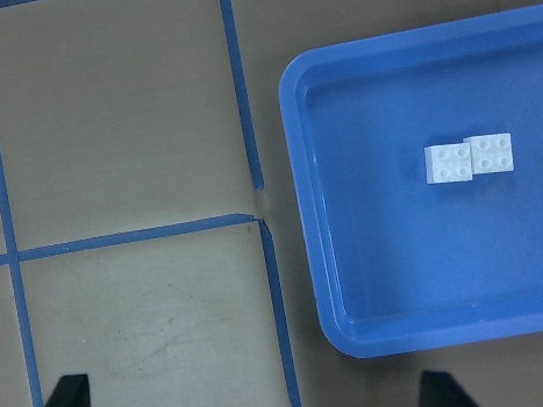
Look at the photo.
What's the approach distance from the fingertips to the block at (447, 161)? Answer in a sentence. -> I'd say 30.7 cm.
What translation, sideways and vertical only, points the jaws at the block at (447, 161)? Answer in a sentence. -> I'd say 18.6 cm right and 4.7 cm up.
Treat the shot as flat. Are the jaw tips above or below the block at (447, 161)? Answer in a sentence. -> The jaw tips appear below the block at (447, 161) in the shot.
